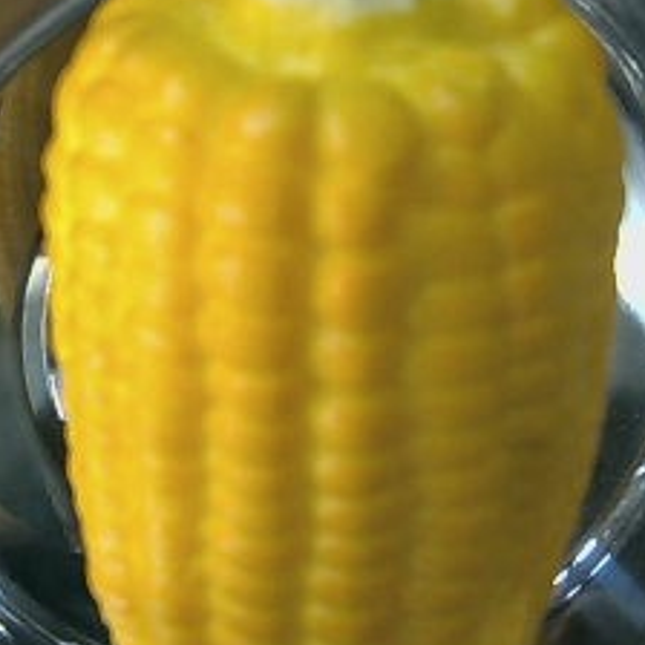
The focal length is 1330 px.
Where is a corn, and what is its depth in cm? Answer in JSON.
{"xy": [332, 165], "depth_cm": 10.2}
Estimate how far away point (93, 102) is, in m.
0.111
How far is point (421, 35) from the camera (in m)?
0.107
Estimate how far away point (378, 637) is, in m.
0.122
